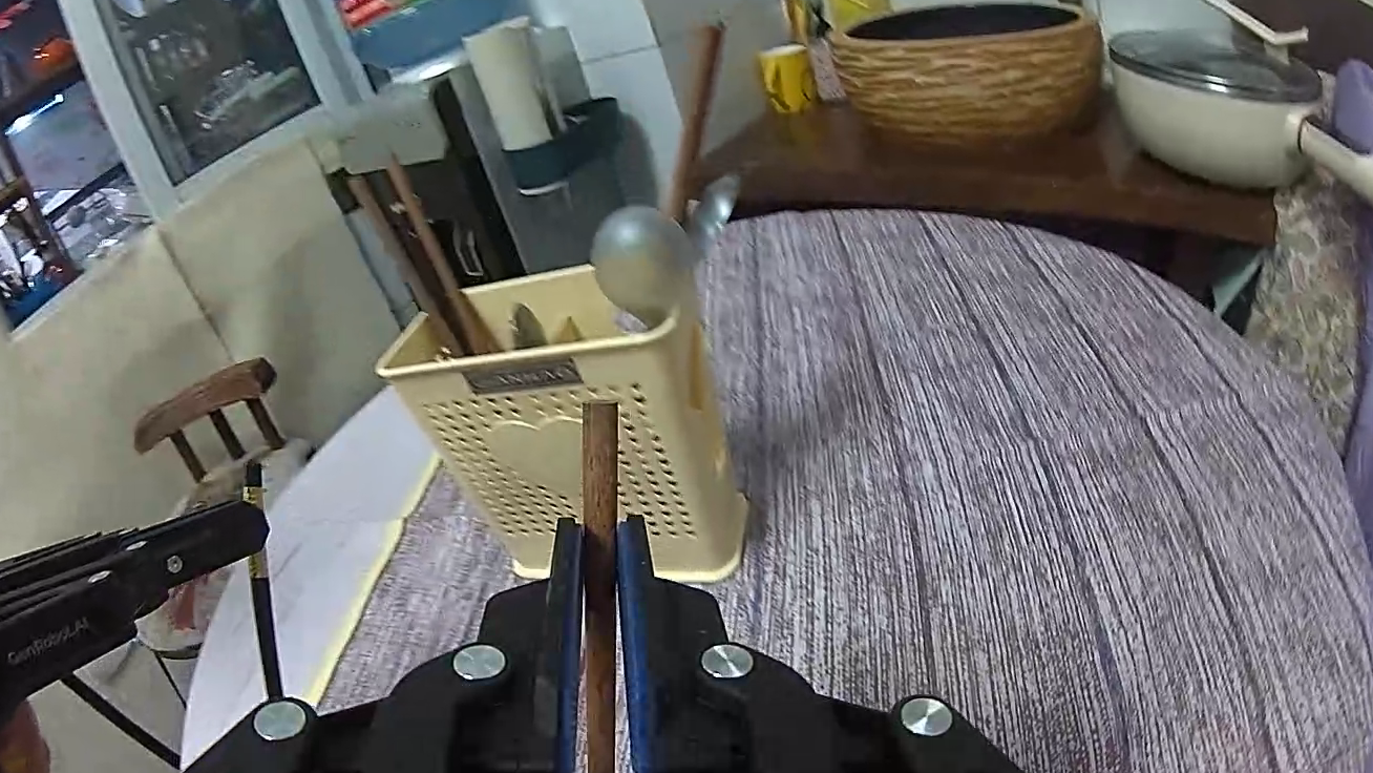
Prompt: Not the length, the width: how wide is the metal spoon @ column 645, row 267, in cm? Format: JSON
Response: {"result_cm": 3.6}

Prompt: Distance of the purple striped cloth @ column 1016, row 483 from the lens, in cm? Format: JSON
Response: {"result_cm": 29.0}

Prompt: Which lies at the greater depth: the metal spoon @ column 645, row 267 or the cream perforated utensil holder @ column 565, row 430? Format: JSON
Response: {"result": "cream perforated utensil holder"}

